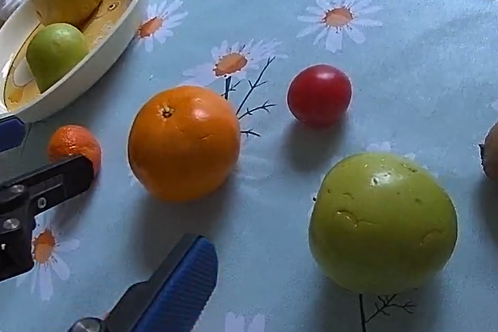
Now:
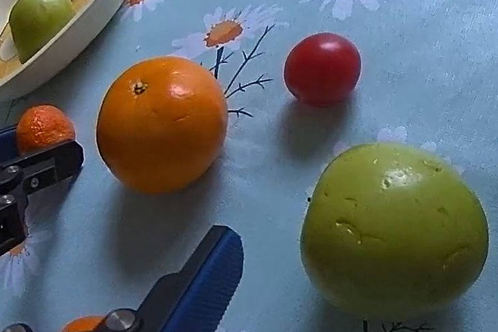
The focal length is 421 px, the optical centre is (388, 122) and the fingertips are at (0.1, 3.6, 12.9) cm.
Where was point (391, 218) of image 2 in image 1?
[379, 207]
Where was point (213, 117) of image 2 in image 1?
[231, 136]
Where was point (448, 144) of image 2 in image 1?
[425, 154]
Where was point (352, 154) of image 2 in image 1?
[347, 162]
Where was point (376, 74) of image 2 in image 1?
[365, 98]
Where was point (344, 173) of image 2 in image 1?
[342, 175]
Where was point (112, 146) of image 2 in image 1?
[143, 161]
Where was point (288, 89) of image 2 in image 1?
[291, 112]
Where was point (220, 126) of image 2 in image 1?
[235, 144]
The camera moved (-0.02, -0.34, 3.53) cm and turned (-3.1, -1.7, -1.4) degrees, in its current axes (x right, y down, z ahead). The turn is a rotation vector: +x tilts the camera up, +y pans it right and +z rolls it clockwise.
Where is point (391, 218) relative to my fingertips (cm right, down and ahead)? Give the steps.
Match in image 1: (379, 207)
Lens distortion: small
With the camera's turn undone = (379, 207) rotated by (3.1, 1.7, 1.4) degrees = (390, 183)
Shift in y = 183 - 218 = -35 px
Pixels from centre = 183 - 122 = 61 px
Depth = (focal length · move down - pixels from centre · move ahead) / shift = (421 · (-0.34) - 61 · 3.53) / (-35) = (-143.14 - 215.33) / (-35) = -358.47 / (-35) = 10.2 cm
Right of the camera = (x - centre x) · depth / focal length = (391 - 388) · 10.2 / 421 = 0.1 cm
Down from the camera = (y - centre y) · depth / focal length = (218 - 122) · 10.2 / 421 = 2.3 cm
From the fingertips = (right, down, depth) - fingertips = (0.1, 2.3, 10.2) - (0.1, 3.6, 12.9) = (0.0, -1.3, -2.7) cm
Between the fingers? no
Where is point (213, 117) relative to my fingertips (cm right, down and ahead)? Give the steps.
Match in image 1: (231, 136)
Lens distortion: large, but it mostly cancels out here
With the camera's turn undone = (231, 136) rotated by (3.1, 1.7, 1.4) degrees = (245, 110)
Shift in x = 245 - 213 = 32 px
Pixels from centre = 245 - 388 = -143 px
Depth = (focal length · move right - pixels from centre · move ahead) / shift = (421 · (-0.02) - (-143) · 3.53) / 32 = (-8.42 - (-504.79)) / 32 = 496.37 / 32 = 15.5 cm
Right of the camera ≈ -6.9 cm
Down from the camera ≈ -0.2 cm
From the fingertips = (right, down, depth) - fingertips = (-6.9, -0.2, 15.5) - (0.1, 3.6, 12.9) = (-7.0, -3.8, 2.6) cm
Between the fingers? no
